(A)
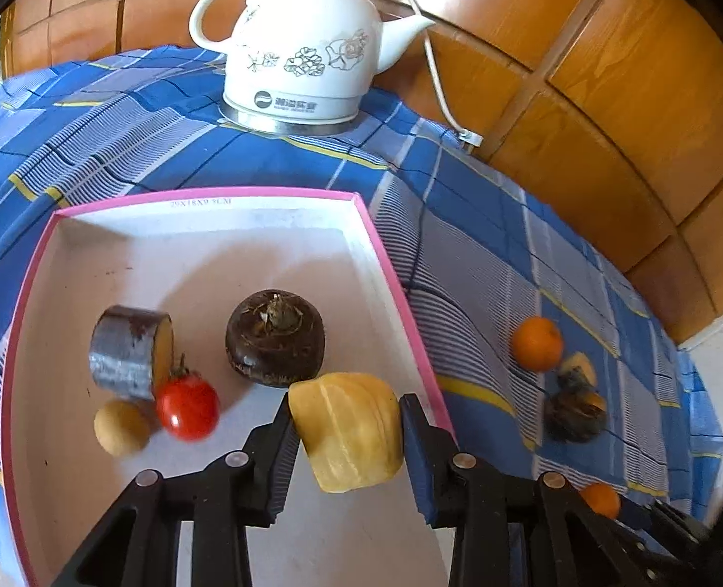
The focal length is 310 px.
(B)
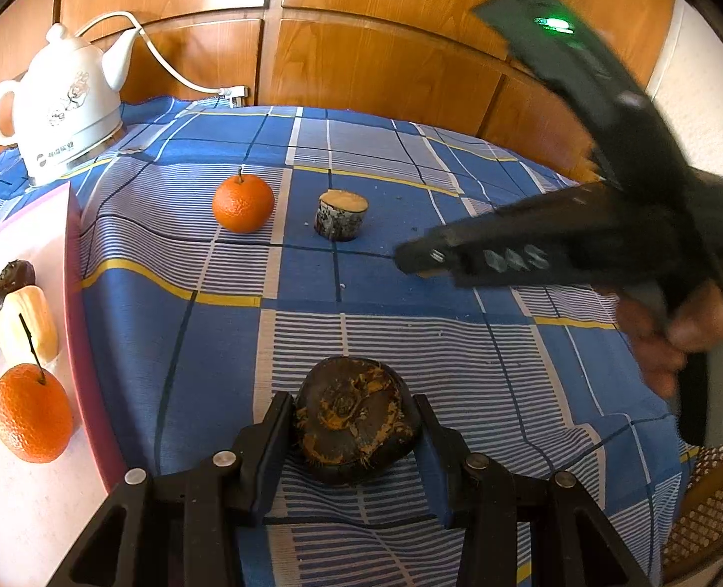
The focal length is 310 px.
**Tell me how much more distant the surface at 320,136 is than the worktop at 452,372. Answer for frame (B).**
~165 millimeters

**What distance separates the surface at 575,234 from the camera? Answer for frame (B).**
~65 millimeters

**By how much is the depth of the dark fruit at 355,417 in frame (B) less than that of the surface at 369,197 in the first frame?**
122 millimeters

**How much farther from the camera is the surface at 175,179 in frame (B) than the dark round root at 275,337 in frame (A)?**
93 millimeters

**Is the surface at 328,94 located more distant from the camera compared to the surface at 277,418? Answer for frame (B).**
yep

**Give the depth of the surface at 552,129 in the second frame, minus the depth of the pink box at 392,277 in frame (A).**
319 millimeters

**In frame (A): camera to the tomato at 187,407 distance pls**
~91 millimeters

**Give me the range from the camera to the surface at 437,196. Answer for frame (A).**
~265 millimeters

